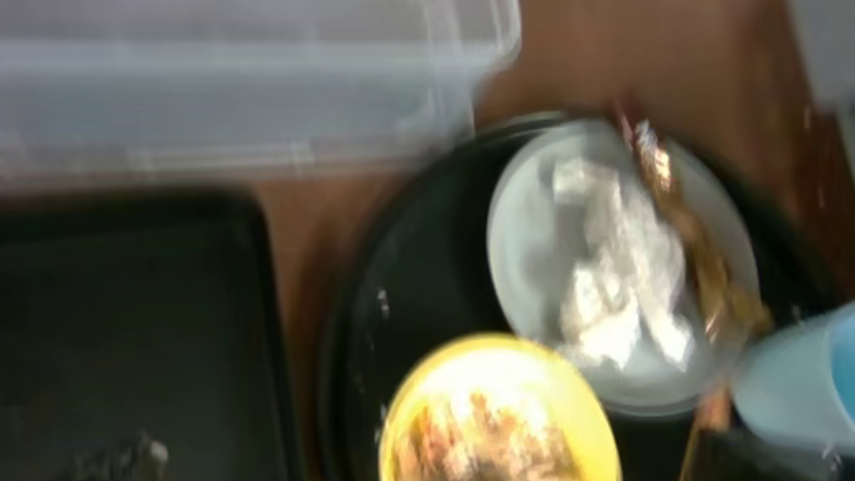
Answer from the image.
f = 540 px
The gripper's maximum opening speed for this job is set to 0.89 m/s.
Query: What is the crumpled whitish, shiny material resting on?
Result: It is resting on the pale plate.
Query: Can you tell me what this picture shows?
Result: A blurry view from above of a brown surface with a clear plastic container, a black rectangular tray, and a round black tray holding a pale plate with crumpled shiny material, a yellow bowl and a light blue cup-like object.
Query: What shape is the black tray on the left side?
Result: Rectangular with rounded corners
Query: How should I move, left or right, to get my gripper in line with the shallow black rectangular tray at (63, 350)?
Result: Left.
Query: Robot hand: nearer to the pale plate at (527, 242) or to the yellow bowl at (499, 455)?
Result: The yellow bowl.
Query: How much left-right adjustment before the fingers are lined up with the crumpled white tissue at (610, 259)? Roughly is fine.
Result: Right: 12 cm.
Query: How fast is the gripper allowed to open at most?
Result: It may open at up to 0.89 m/s.
